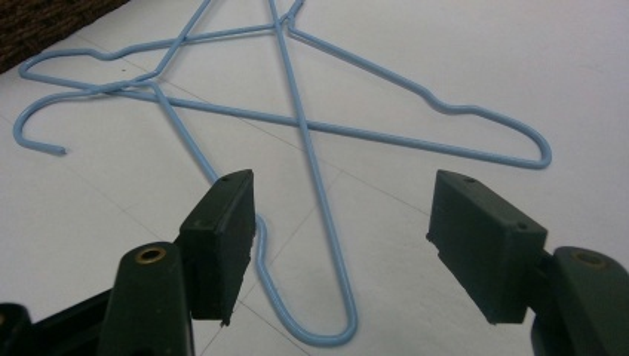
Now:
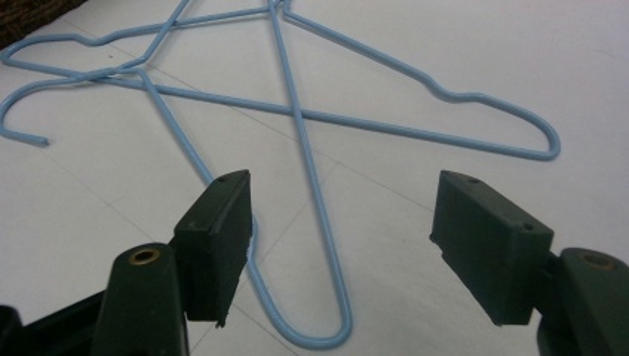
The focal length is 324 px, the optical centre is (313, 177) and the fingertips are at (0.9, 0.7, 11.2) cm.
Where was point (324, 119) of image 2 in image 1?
[328, 130]
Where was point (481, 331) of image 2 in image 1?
[479, 330]
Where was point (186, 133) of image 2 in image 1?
[197, 143]
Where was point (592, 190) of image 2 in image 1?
[582, 197]
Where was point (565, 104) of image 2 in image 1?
[556, 116]
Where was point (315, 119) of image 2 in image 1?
[319, 130]
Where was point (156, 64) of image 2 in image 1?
[167, 77]
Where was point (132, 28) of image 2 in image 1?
[144, 44]
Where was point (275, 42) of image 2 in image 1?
[280, 56]
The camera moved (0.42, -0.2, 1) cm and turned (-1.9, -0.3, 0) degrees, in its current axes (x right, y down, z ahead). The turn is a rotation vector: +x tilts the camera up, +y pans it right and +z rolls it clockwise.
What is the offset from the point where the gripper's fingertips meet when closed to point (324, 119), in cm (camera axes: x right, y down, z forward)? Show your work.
Same point in image 1: (328, 130)
Lens distortion: small
Corrected for the turn = (328, 130) rotated by (1.9, 0.3, 0) degrees = (330, 119)
Parallax in x = 330 - 324 = 6 px, too small to triangulate
Depth by eye ≈ 20.3 cm
Right of the camera = (x - centre x) * depth / focal length = (324 - 313) * 20.3 / 324 = 0.7 cm
Down from the camera = (y - centre y) * depth / focal length = (119 - 177) * 20.3 / 324 = -3.6 cm
From the fingertips = (right, down, depth) - fingertips = (0.7, -3.6, 20.3) - (0.9, 0.7, 11.2) = (-0.2, -4.3, 9.1) cm
If I closed now, would that point be between the fingertips? no
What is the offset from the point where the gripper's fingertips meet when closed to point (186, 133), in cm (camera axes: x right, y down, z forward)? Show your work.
Same point in image 1: (197, 143)
Lens distortion: small
Corrected for the turn = (197, 143) rotated by (1.9, 0.3, 0) degrees = (198, 132)
Parallax in x = 198 - 186 = 12 px
Pixels from centre = 198 - 313 = -115 px
Depth = (focal length * move right - pixels from centre * move ahead) / parallax = (324 * 0.42 - (-115) * 1) / 12 = (136.08 - (-115)) / 12 = 251.08 / 12 = 20.9 cm
Right of the camera = (x - centre x) * depth / focal length = (186 - 313) * 20.9 / 324 = -8.2 cm
Down from the camera = (y - centre y) * depth / focal length = (133 - 177) * 20.9 / 324 = -2.8 cm
From the fingertips = (right, down, depth) - fingertips = (-8.2, -2.8, 20.9) - (0.9, 0.7, 11.2) = (-9.1, -3.5, 9.7) cm
If I closed now, would that point be between the fingertips? no
